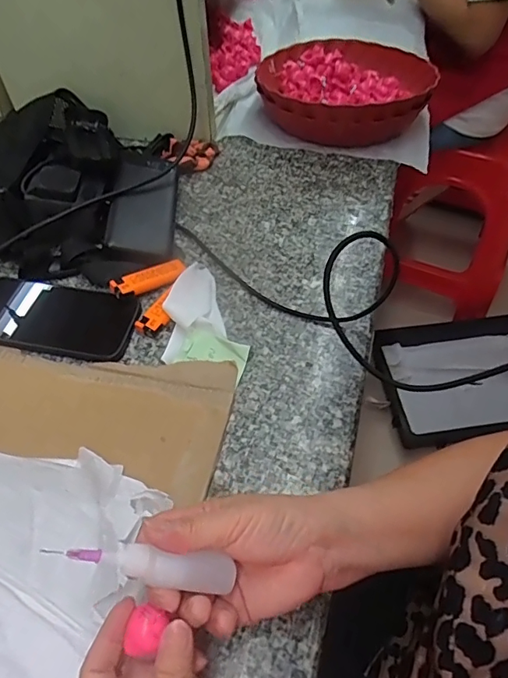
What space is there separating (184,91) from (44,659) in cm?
60.2

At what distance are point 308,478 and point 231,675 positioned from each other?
0.146 meters

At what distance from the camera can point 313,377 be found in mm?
457

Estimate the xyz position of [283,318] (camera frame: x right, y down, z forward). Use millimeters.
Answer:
(31, -21, 501)

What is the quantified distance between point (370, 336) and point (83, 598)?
0.331m

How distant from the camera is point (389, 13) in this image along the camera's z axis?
0.984 meters

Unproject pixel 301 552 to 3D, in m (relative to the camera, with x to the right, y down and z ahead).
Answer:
(0.029, 0.128, 0.294)

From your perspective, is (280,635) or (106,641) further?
(280,635)

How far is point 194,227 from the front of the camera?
586mm

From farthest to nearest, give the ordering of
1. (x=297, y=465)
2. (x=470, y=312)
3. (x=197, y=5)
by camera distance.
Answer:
(x=470, y=312) > (x=197, y=5) > (x=297, y=465)

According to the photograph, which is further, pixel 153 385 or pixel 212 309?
pixel 212 309

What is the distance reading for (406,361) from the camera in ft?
4.261

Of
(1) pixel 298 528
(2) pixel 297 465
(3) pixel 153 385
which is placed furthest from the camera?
(3) pixel 153 385

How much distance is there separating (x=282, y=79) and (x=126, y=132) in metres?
0.254

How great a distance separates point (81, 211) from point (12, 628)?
1.314 ft

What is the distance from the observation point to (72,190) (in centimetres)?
52.7

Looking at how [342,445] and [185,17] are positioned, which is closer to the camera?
[342,445]

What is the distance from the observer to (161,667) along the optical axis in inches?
9.87

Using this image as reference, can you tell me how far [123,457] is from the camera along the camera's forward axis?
1.332 ft

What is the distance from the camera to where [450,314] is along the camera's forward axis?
141.9cm

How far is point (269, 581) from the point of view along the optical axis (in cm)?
29.4

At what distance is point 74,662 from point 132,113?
2.080 feet

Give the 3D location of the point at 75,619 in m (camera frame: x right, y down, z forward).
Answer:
(-0.119, 0.187, 0.327)
